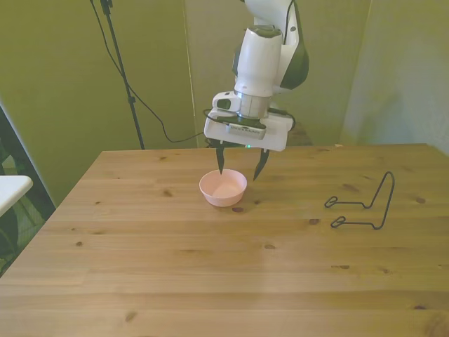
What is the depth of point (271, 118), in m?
0.630
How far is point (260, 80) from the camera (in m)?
0.572
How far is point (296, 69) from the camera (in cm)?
63.3
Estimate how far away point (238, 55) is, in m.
0.615
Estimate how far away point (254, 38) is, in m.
0.544
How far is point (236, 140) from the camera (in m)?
0.663
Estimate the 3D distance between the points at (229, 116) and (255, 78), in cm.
10.6
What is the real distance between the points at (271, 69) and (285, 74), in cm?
8.9
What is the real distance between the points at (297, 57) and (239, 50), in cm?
13.3
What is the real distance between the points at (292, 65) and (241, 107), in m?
0.157
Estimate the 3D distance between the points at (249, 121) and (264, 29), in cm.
18.5
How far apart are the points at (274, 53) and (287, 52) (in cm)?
10.0
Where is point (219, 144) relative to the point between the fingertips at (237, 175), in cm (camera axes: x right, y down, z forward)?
-4.5, -7.9, -4.4
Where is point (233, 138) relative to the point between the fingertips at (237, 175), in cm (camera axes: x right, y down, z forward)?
-1.1, -9.0, -6.5
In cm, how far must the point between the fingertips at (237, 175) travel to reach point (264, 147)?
11.3
